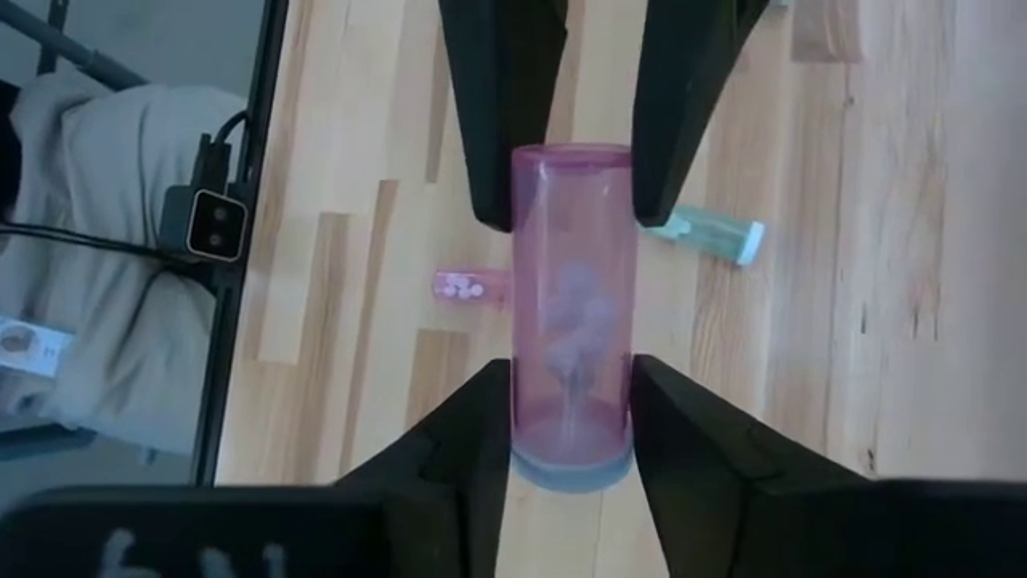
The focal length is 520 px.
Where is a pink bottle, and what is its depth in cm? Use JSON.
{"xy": [575, 232], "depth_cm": 8.7}
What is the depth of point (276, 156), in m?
0.39
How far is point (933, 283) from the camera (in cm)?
29.1
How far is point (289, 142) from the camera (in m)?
0.39
